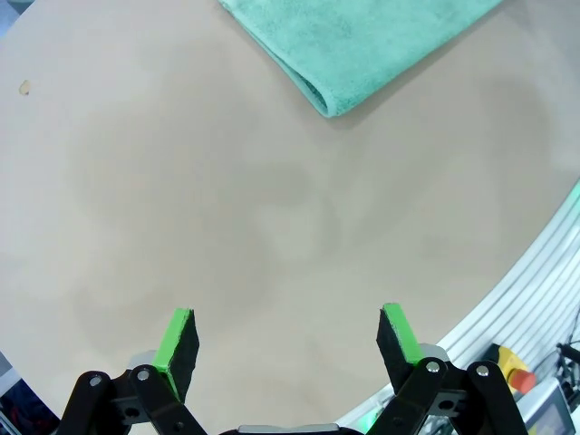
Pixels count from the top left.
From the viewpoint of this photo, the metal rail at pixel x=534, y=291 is 47.5 cm away.
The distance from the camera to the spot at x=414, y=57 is 27.7 cm.
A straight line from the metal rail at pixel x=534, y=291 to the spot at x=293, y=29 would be 57.8 cm long.
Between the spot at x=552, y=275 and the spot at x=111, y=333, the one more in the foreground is the spot at x=111, y=333.
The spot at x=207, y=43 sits 26.1 cm from the camera.
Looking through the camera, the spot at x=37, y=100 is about 25.0 cm away.
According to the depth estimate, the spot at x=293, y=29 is 26.6 cm from the camera.
